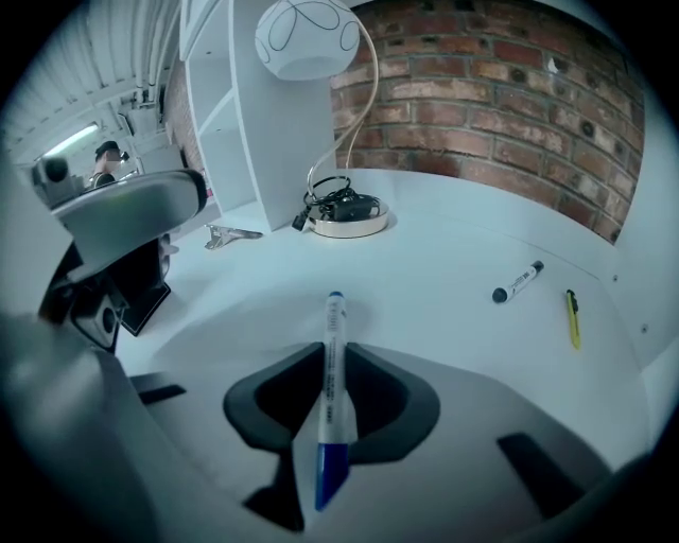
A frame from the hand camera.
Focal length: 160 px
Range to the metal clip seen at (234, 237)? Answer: Around 27.5 centimetres.
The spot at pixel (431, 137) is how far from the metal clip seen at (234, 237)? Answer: Best guess: 46.7 centimetres.
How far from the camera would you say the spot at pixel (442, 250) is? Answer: Estimated at 19.5 centimetres.
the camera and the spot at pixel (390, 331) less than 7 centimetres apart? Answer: No.
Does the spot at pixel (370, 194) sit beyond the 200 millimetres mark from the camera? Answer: Yes.
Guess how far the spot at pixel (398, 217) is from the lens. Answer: Around 28.6 centimetres.
